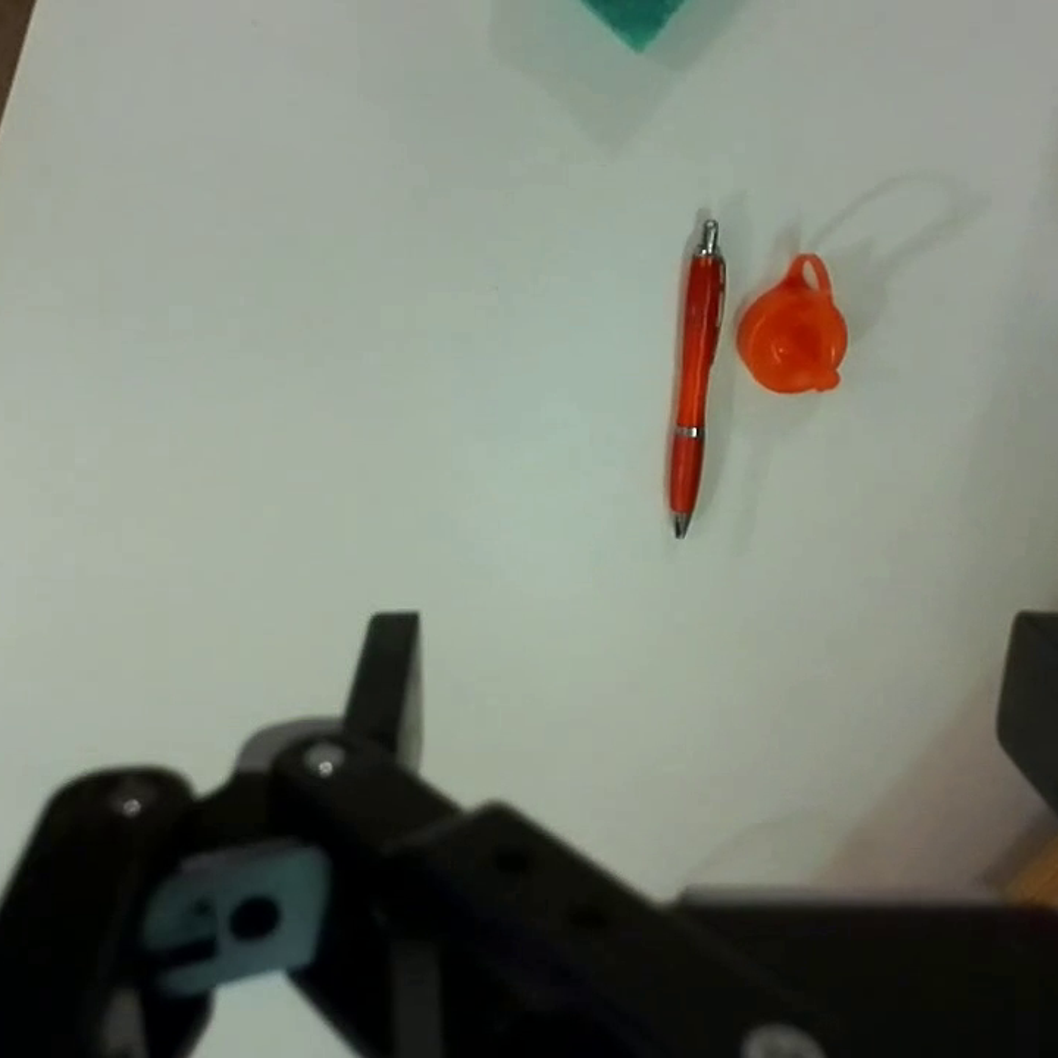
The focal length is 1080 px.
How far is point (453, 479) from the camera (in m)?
0.455
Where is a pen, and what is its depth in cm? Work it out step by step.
Location: (697, 373)
Edges: (682, 535), (709, 219)
Size in the image = sqrt((709 - 682)**2 + (535 - 219)**2) = 317 px
Physical size ~ 13.5 cm
Distance = focal length * physical size / size in the image = 1080 * 13.5 / 317 = 46.0 cm
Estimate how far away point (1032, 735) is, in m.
0.151
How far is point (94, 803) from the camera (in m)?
0.105
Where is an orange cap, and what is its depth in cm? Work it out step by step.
Location: (792, 337)
Edges: (792, 257), (792, 393)
Size in the image = 393 - 257 = 136 px
Physical size ~ 5.2 cm
Distance = focal length * physical size / size in the image = 1080 * 5.2 / 136 = 41.3 cm
